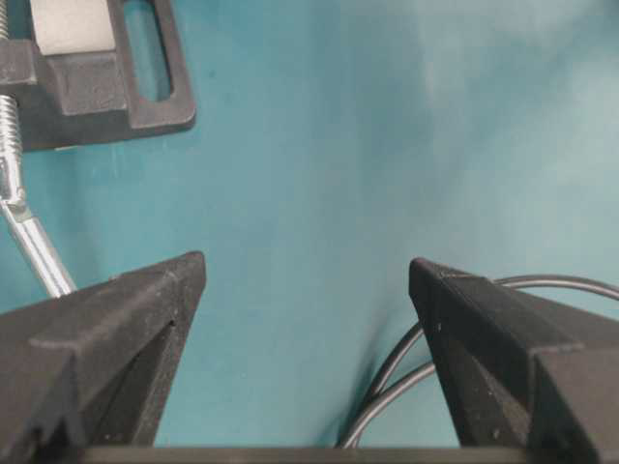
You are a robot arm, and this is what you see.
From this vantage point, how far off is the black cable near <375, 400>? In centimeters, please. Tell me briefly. That's 27.4 centimetres.
